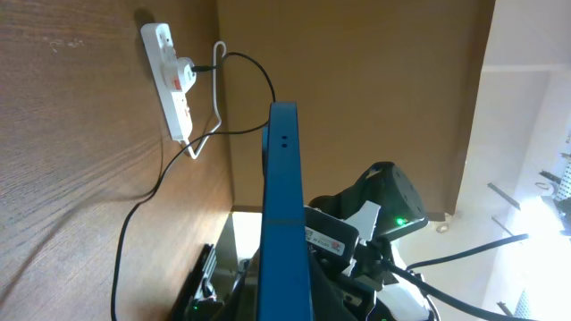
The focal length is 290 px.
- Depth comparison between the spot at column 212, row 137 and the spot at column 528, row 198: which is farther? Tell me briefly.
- It would be the spot at column 528, row 198.
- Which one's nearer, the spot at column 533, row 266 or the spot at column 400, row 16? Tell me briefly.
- The spot at column 400, row 16 is in front.
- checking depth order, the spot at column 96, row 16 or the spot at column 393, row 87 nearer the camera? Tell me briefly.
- The spot at column 96, row 16 is nearer the lens.
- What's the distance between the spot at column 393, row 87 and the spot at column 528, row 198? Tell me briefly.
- ~213.8 centimeters
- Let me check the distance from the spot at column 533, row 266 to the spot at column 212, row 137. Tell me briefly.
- My estimate is 266.9 centimeters.
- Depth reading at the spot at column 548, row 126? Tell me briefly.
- I'd say 209.4 centimeters.
